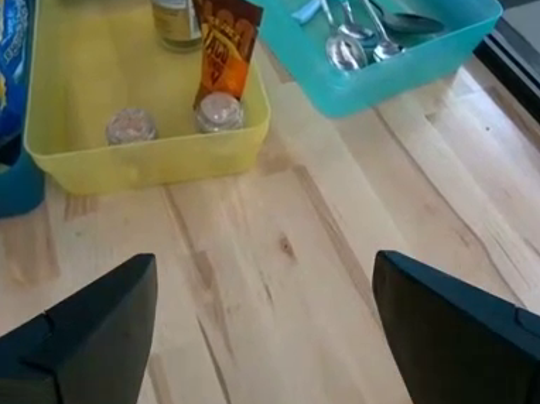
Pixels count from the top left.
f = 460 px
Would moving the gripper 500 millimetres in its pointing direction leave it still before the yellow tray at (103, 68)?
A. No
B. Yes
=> A
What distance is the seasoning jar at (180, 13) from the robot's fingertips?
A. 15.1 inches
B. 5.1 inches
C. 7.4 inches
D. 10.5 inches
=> A
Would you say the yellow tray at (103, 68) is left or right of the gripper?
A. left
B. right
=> A
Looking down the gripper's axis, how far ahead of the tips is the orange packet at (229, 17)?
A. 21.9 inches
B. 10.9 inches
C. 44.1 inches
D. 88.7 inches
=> B
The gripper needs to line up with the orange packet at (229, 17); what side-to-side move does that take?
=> 0.5 inches left
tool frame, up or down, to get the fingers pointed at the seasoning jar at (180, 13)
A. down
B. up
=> B
